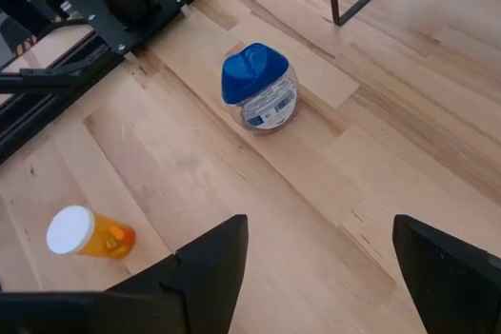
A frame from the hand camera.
With the camera turning leftward, would whatever is at the centre of the current view leave the shot later or earlier than the white cap at pixel (71, 226)?
Answer: earlier
If a caption for this image read 'the white cap at pixel (71, 226) is on the left, the blue-topped bottle at pixel (260, 86) is on the right', would the caption contain an error?
Answer: no
Cutting away the image from the bottom up, is the white cap at pixel (71, 226) gone before the blue-topped bottle at pixel (260, 86)?
Answer: yes
If each object's y is its pixel distance from the top edge of the image, which is farther from zero, the blue-topped bottle at pixel (260, 86) or the white cap at pixel (71, 226)?
Answer: the white cap
